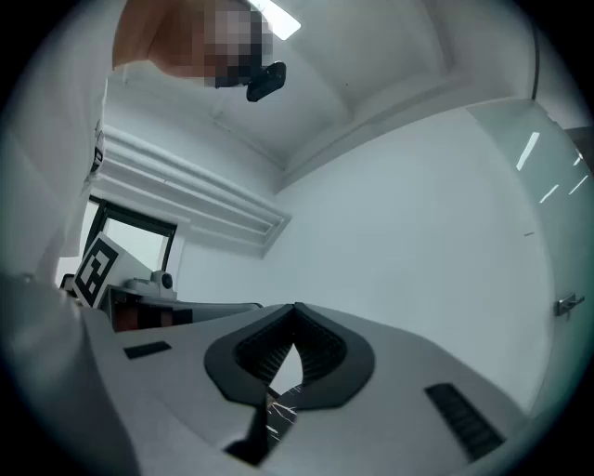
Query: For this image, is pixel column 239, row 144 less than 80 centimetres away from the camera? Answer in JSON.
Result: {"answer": false}
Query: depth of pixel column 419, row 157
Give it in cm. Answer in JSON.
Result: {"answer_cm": 74.4}
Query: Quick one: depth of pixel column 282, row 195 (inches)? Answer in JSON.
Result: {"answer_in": 73.0}
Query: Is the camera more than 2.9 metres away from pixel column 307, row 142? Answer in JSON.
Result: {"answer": false}
